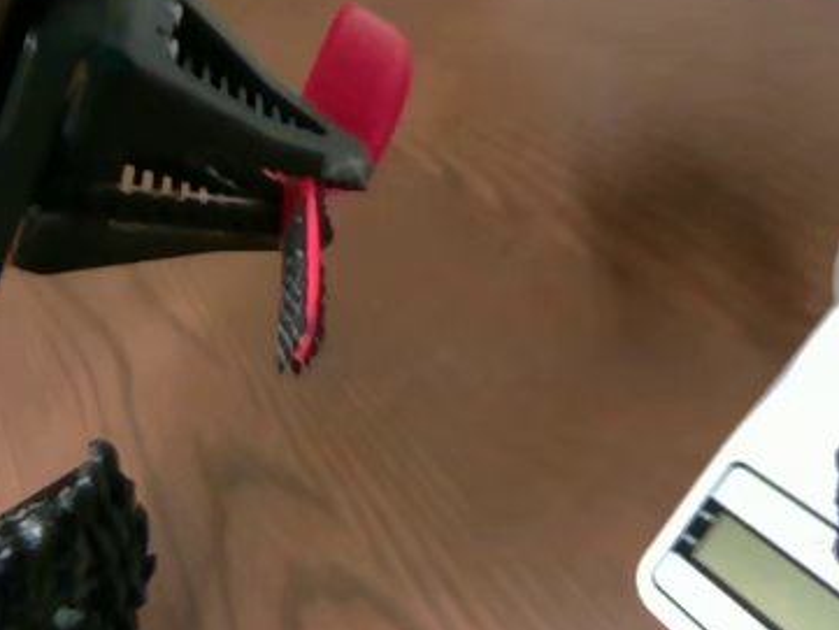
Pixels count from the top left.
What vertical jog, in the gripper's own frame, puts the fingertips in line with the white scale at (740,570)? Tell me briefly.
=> Shift 14.2 cm down.
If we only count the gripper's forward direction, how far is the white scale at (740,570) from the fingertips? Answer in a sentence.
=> Only counting the approach direction, the white scale at (740,570) is forward of the fingertip plane by 11.4 cm.
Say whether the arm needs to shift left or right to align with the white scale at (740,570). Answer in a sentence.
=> The side of the gripper that the white scale at (740,570) is on is the right.
